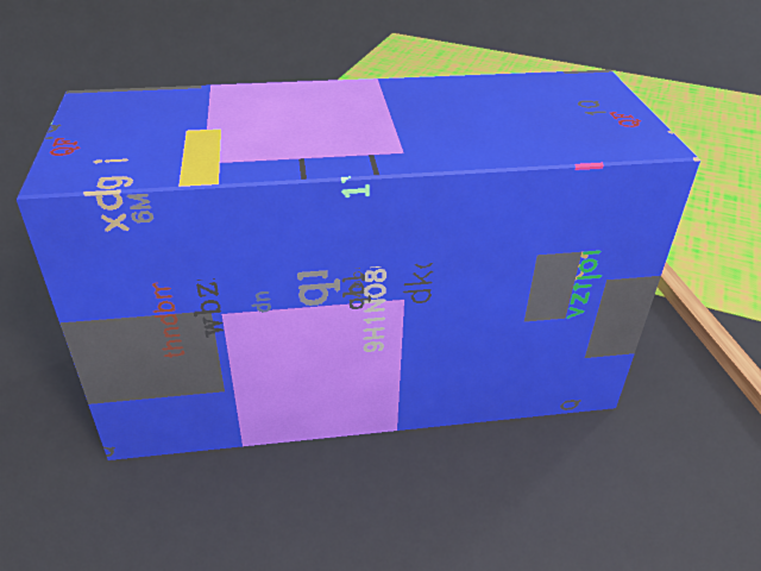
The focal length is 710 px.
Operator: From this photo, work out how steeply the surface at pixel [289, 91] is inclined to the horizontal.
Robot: 0°
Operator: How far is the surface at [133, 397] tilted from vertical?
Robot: 0°
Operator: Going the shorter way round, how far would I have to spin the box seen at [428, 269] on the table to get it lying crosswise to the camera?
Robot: 8°
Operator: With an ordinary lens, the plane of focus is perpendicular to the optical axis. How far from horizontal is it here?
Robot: 51°
